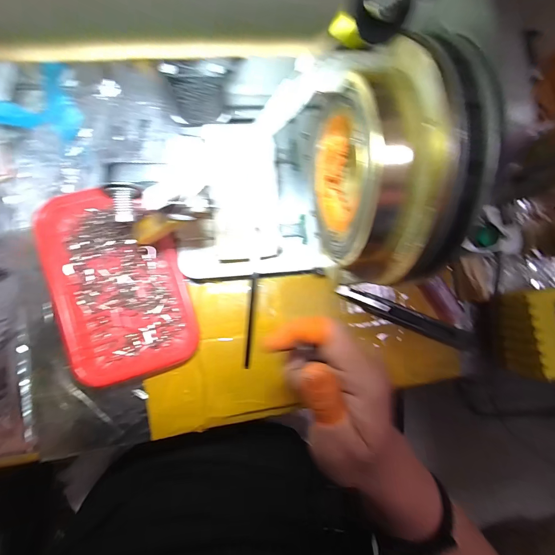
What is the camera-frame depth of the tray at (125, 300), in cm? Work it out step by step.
Opposite edges: (84, 189), (140, 377)
True size across the line of sight ≈ 17.4 cm
Size in pixels = √((140 - 84)² + (377 - 189)²) = 196 px
Focal length ≈ 300 px
Distance = focal length · true size / size in pixels = 300 · 17.4 / 196 = 26.6 cm
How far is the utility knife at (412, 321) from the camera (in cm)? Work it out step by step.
Opposite edges: (335, 289), (473, 344)
True size across the line of sight ≈ 15.3 cm
Size in pixels = √((473 - 335)² + (344 - 289)²) = 149 px
Distance = focal length · true size / size in pixels = 300 · 15.3 / 149 = 30.8 cm
